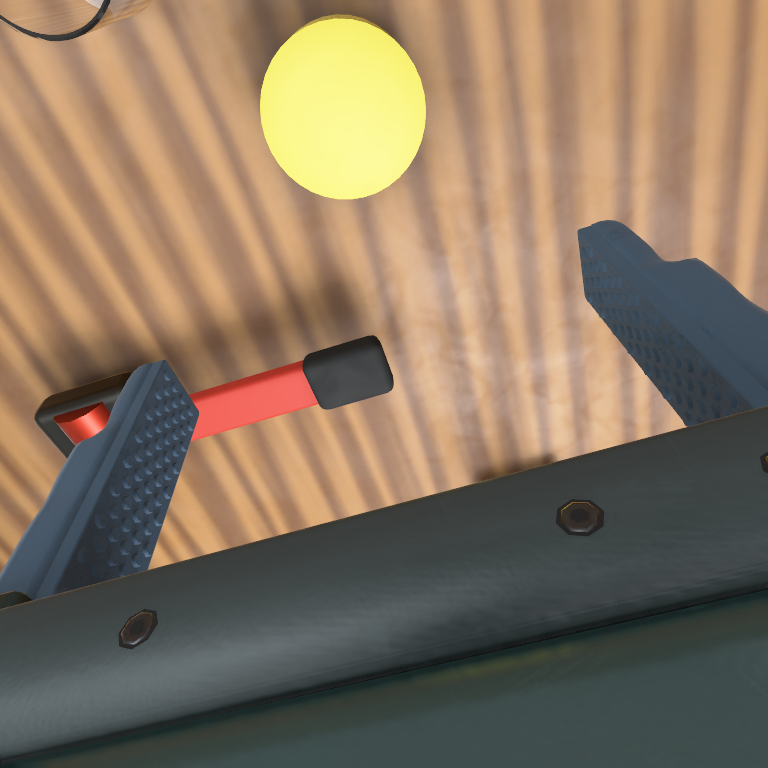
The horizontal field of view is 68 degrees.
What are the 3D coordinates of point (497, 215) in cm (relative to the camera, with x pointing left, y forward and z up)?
(-7.0, 34.8, 10.3)

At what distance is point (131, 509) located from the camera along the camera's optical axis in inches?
4.72

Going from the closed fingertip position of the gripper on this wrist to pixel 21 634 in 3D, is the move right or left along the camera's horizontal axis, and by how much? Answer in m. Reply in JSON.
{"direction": "left", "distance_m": 0.041}

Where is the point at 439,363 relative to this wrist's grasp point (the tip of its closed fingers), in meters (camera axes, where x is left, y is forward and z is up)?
(-0.043, 0.255, 0.000)

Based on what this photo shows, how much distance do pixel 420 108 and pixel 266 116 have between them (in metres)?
0.07

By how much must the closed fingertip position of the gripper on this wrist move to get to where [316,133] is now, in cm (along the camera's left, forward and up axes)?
(2.8, 10.8, 9.9)

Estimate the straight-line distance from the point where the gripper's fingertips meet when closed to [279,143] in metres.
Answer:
0.15

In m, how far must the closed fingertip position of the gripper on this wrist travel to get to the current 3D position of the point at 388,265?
0.22

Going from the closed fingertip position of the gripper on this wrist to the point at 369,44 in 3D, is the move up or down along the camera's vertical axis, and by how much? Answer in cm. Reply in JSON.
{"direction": "up", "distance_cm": 13.0}

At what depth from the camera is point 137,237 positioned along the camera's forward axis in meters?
0.34

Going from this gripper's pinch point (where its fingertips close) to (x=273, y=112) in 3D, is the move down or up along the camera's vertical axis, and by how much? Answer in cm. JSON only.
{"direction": "up", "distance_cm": 10.7}

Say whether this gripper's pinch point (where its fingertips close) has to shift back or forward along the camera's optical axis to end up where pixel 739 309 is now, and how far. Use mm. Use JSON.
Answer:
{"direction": "back", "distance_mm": 56}

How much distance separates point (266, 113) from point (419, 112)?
0.07 metres

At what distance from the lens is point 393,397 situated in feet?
1.39

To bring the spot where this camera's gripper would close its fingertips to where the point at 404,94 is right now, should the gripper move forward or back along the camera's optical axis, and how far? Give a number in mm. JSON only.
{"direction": "forward", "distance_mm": 102}

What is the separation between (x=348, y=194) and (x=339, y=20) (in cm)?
7.2

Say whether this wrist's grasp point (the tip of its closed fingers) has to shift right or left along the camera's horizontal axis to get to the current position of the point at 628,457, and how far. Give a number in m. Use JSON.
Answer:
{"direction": "right", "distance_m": 0.030}

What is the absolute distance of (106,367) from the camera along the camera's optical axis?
0.39 metres

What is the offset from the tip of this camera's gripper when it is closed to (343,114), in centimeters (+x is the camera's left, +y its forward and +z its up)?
(1.5, 10.4, 10.6)

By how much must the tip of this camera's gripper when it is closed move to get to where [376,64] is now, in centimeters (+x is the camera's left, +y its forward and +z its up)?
(0.0, 9.3, 12.3)
